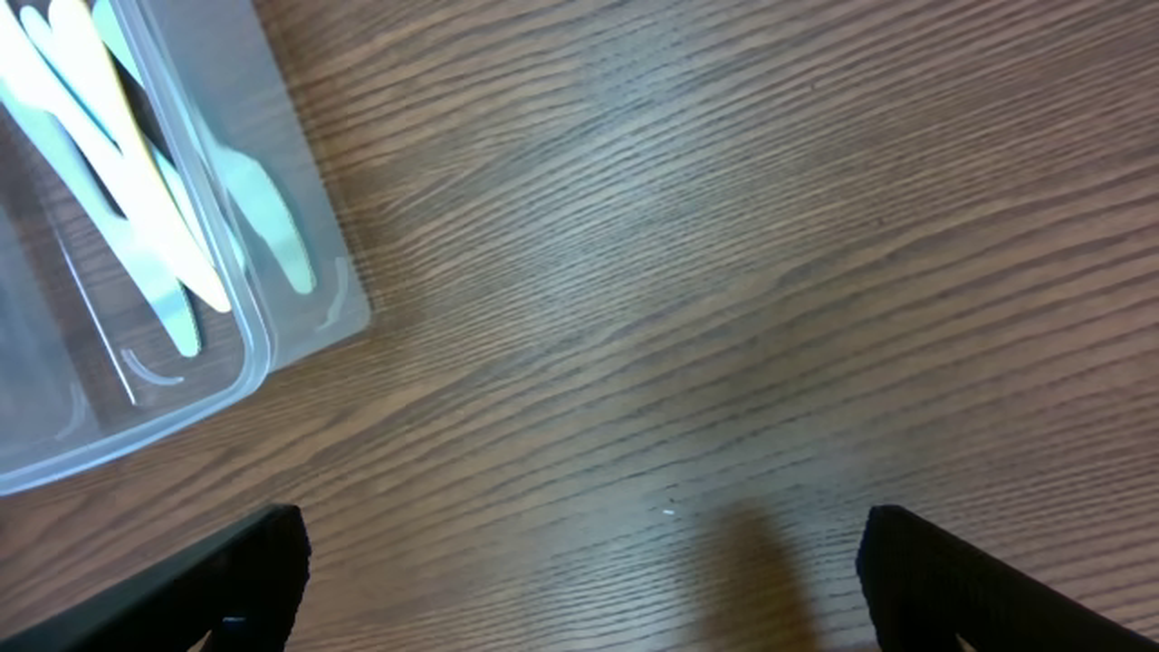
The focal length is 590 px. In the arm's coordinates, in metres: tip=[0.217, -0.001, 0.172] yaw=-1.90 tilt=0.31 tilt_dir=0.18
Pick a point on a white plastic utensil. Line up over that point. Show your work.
White plastic utensil: at (134, 183)
Where the gripper would land: (637, 337)
Offset right in the picture ≈ -0.256 m
Offset up in the picture ≈ 0.071 m
Picture right, in the arm's axes = (cos(yaw), sin(yaw)) = (cos(-1.90), sin(-1.90)) = (-0.323, -0.946)
Picture up, in the arm's axes = (-sin(yaw), cos(yaw)) = (0.946, -0.323)
Move = offset right × picture right + offset up × picture up = -0.256 × (-0.323, -0.946) + 0.071 × (0.946, -0.323) = (0.150, 0.219) m
New position = tip + move = (0.217, -0.001) + (0.150, 0.219) = (0.367, 0.218) m
Length of the move = √(0.150² + 0.219²) = 0.265 m
Lined up before the move (within 0.02 m)? 0.265 ≥ 0.02, so no
